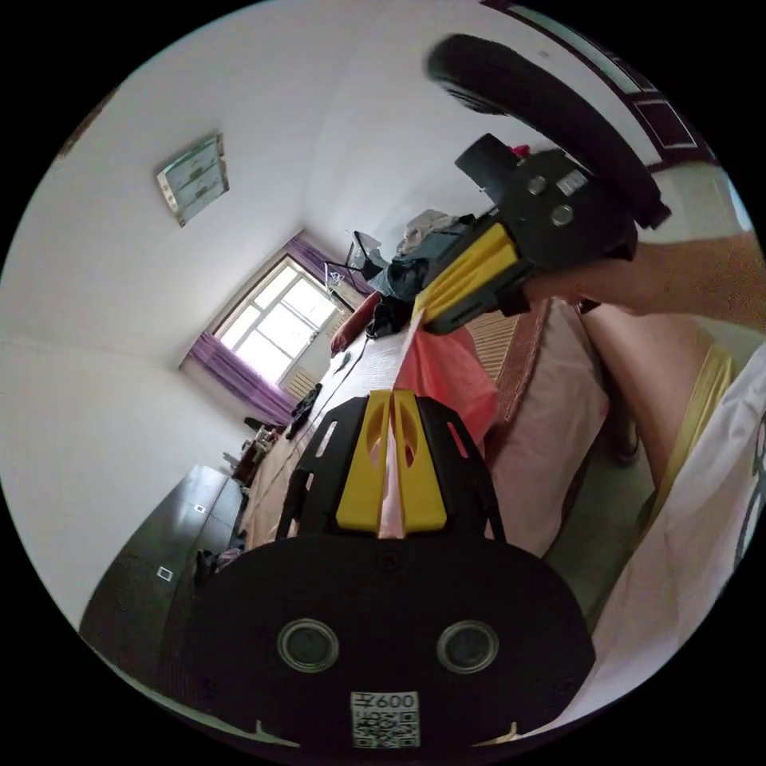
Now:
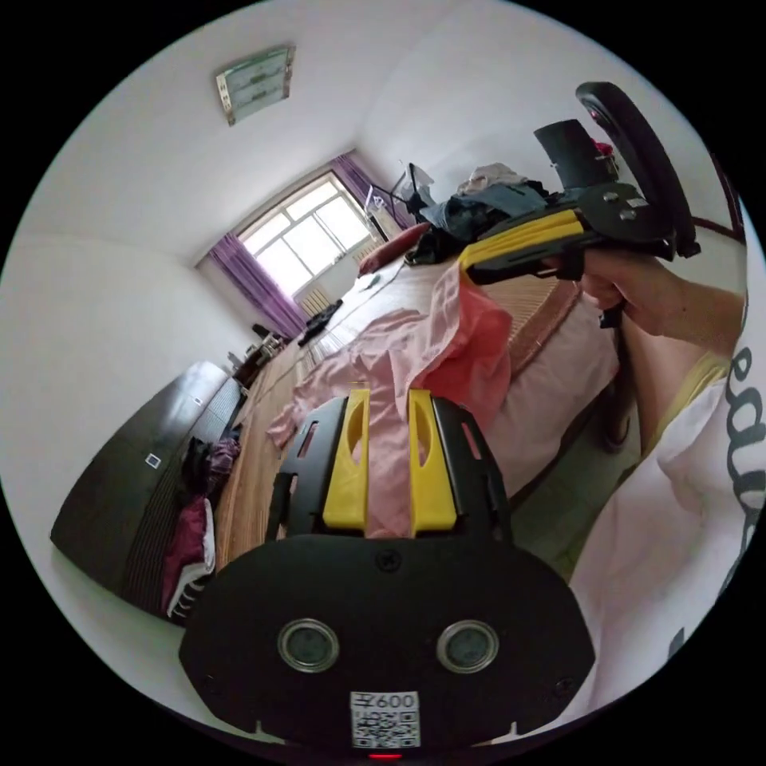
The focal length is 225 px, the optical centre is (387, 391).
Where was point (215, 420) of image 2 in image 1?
[221, 527]
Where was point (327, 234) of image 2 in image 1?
[297, 317]
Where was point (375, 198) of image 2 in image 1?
[332, 274]
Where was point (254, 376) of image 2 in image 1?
[252, 473]
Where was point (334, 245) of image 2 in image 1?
[306, 325]
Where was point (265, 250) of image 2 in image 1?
[242, 343]
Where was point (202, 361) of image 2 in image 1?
[199, 466]
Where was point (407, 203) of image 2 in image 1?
[362, 271]
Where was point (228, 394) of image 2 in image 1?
[230, 497]
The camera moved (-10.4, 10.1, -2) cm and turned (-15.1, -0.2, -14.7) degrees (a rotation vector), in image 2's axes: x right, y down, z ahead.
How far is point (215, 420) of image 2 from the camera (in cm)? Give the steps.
Same point in image 1: (221, 527)
Lens distortion: too large to triangulate
Estimated depth ≈ 182.7 cm
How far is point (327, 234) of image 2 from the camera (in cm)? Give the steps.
Same point in image 1: (297, 317)
Lens distortion: too large to triangulate
Estimated depth ≈ 468.6 cm
